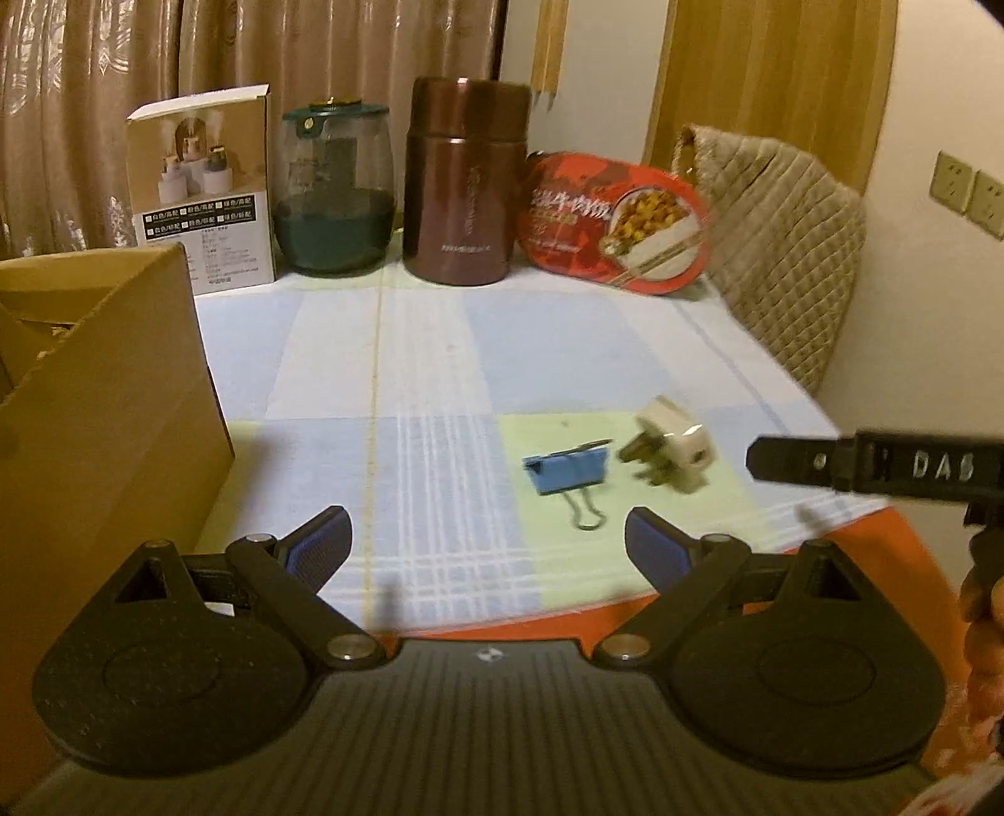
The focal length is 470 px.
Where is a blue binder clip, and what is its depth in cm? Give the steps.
Location: (563, 471)
Opposite edges: (567, 450), (585, 530)
Size in pixels = sqrt((585 - 567)^2 + (530 - 450)^2) = 82 px
Real size: about 4.4 cm
Depth = focal length * real size / size in pixels = 470 * 4.4 / 82 = 25.2 cm
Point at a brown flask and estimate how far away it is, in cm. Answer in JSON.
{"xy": [465, 166], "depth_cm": 36.8}
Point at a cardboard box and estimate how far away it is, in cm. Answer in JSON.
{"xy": [196, 160], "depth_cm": 30.0}
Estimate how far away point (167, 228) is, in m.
0.324
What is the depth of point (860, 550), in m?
0.220
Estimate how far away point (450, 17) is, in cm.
96.6
